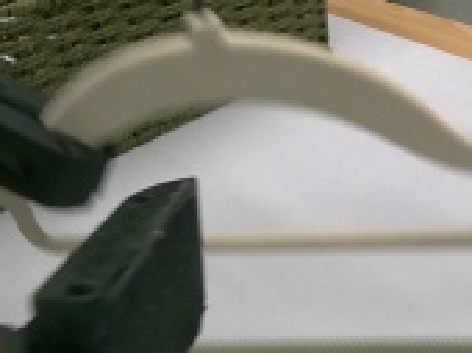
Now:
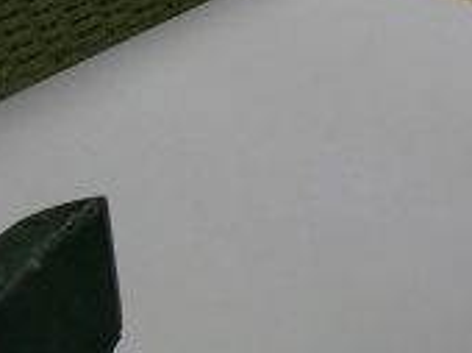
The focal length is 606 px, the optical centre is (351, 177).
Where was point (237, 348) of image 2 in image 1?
out of view
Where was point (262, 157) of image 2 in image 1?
[354, 278]
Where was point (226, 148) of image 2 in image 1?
[313, 263]
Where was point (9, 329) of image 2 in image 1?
on the gripper
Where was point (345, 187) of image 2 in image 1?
[451, 330]
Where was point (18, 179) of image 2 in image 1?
hidden
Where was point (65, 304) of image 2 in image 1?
on the gripper
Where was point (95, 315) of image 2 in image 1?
on the gripper
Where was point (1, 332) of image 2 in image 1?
on the gripper
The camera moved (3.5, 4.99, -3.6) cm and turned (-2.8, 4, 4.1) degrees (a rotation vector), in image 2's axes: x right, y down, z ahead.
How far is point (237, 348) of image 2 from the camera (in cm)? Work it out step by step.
In image 1: out of view, so can't triangulate
Estimated depth ≈ 25.2 cm
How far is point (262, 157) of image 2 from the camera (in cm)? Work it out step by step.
In image 1: (354, 278)
Lens distortion: small
Corrected for the turn = (354, 278) rotated by (2.8, -4, -4.1) degrees = (318, 249)
Parallax in y = 249 − 157 = 92 px
Pixels from centre = 249 − 177 = 72 px
Depth = (focal length × move down − pixels from centre × move ahead) ÷ parallax = (606 × 4.99 − 72 × (-3.6)) ÷ 92 = (3023.94 − (-259.2)) ÷ 92 = 3283.14 ÷ 92 = 35.7 cm
